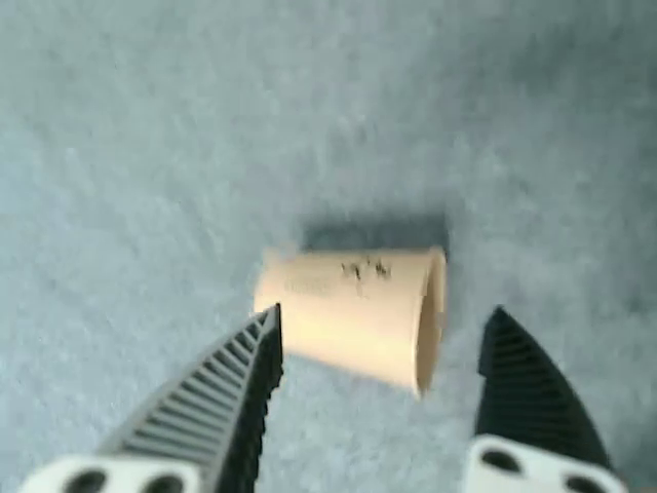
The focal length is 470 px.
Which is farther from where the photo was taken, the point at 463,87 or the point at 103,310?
the point at 103,310

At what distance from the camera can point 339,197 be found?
25.0cm

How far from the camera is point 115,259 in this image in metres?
0.280

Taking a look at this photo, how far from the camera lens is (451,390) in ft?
0.833

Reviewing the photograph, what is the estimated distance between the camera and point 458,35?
0.745 ft

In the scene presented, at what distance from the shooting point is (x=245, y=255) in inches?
10.43

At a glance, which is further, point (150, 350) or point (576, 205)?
point (150, 350)

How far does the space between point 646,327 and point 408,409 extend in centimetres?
12.7

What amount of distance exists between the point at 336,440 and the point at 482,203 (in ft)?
0.517

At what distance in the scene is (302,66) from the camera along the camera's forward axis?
9.60 inches

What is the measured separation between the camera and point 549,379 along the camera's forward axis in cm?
9.5

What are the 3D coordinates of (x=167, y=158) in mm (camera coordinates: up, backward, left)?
(47, -265, 85)

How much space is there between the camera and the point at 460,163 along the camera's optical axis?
0.235 m

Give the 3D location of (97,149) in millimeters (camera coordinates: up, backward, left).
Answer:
(53, -271, 128)

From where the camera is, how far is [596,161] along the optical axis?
0.732 ft

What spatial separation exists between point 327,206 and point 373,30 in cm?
9.1

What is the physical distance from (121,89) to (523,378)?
0.828 ft

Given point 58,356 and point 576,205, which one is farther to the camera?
point 58,356

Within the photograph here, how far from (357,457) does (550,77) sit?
22.7cm

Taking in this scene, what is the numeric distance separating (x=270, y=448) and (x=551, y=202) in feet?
0.685

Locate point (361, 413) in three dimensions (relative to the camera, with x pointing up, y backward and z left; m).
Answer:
(-0.098, -0.268, -0.025)
